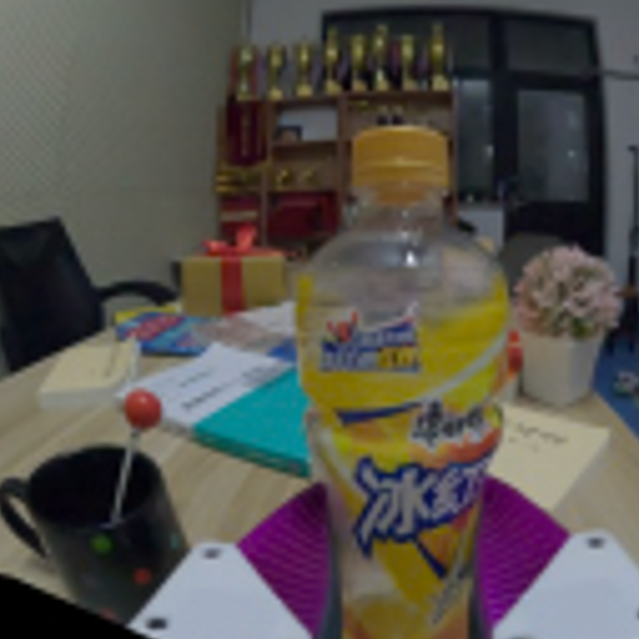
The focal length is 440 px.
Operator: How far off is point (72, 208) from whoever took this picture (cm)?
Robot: 192.3cm.
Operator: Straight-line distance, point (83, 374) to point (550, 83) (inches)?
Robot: 144.3in.
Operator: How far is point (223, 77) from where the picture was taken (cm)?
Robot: 312.7cm.
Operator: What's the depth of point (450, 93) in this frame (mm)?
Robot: 2790mm.
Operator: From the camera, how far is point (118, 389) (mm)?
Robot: 487mm.
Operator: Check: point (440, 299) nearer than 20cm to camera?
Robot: Yes.
